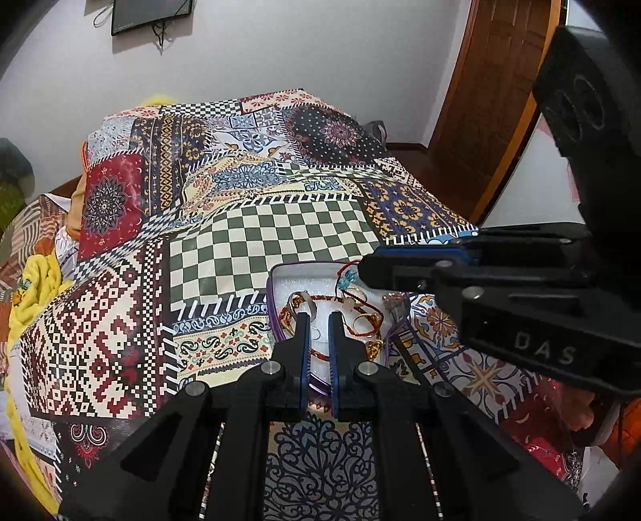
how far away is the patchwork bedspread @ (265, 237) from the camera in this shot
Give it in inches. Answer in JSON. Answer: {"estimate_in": 8.6}
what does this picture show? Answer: a black gripper held over a small tray of jewellery on a bed with a colourful patchwork-print cover.
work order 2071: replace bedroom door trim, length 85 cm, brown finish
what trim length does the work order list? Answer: 85 cm
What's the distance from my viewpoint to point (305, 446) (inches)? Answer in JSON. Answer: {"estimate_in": 4.3}
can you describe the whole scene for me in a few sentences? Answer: a black two-fingered gripper reaches over a bed covered with a busy patchwork-print bedspread. between its fingers is a pale tray with a purple rim, holding rings, bangles and other jewellery. behind the bed there's a plain light wall and a brown wooden door, with a yellow cloth off to the left.
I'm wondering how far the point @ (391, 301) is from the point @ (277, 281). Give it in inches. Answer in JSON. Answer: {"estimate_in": 3.1}
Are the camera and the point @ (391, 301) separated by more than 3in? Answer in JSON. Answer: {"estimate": true}
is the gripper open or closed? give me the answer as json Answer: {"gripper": "open"}
